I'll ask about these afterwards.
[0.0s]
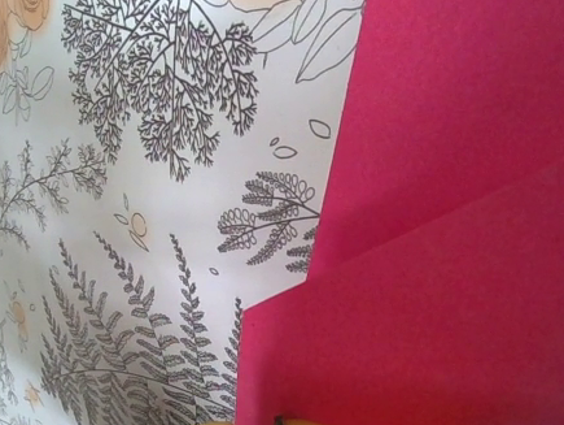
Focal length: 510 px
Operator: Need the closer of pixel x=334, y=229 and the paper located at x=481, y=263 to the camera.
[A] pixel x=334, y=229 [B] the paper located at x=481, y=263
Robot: B
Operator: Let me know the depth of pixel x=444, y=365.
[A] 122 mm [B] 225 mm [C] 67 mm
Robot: C
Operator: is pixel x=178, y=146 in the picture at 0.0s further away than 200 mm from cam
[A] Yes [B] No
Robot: B
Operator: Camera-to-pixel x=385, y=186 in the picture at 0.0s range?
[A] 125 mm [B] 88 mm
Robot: B
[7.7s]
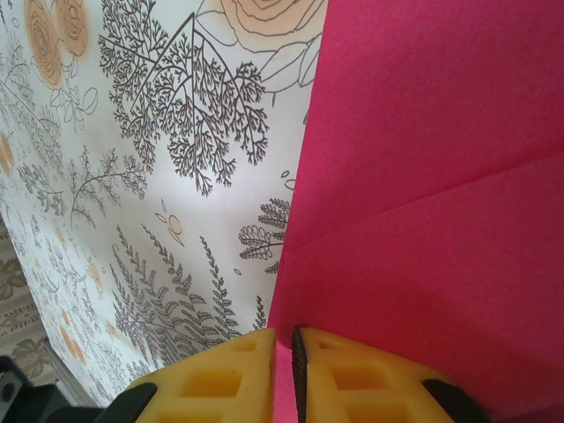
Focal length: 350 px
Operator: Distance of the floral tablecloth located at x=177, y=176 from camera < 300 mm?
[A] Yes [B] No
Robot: A
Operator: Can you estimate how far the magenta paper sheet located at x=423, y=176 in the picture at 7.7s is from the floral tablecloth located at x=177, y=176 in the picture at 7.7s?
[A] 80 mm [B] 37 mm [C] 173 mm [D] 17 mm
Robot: A
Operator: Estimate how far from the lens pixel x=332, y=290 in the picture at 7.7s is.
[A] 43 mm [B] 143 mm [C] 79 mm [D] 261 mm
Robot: C
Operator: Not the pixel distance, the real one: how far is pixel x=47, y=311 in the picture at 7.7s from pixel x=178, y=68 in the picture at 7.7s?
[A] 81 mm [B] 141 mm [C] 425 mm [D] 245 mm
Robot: C
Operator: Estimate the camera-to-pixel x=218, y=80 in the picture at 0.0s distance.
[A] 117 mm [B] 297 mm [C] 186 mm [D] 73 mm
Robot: A
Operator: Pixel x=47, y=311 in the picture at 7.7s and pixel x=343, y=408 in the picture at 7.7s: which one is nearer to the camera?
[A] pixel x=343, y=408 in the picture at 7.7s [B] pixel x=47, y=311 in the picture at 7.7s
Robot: A
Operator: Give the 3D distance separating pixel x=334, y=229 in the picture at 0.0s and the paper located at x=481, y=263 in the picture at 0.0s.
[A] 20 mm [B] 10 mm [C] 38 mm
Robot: C
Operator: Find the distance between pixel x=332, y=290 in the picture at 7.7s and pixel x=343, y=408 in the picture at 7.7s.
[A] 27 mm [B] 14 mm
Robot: A
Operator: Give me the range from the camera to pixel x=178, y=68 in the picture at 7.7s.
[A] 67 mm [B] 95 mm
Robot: B
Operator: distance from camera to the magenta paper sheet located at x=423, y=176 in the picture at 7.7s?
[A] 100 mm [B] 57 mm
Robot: B
